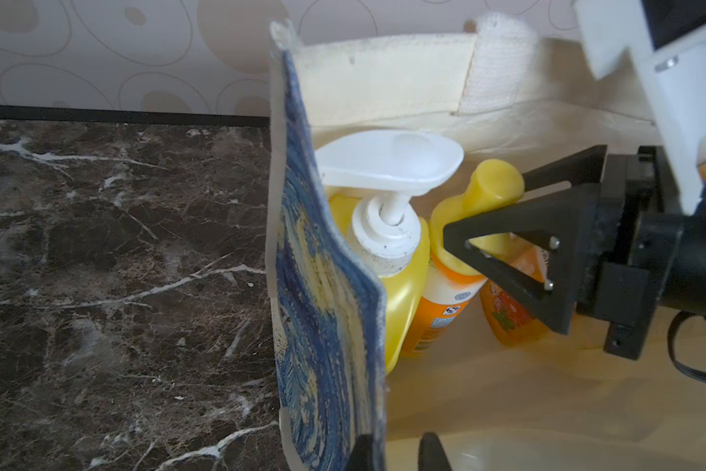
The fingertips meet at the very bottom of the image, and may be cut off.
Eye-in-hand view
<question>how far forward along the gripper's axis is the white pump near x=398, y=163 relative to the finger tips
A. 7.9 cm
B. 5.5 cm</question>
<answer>B.</answer>
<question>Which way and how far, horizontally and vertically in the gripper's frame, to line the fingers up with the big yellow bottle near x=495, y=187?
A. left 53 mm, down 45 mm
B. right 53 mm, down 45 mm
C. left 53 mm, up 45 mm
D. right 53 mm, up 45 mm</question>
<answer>D.</answer>
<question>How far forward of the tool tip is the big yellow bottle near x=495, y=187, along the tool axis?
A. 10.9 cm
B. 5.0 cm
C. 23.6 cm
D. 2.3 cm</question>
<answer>A.</answer>
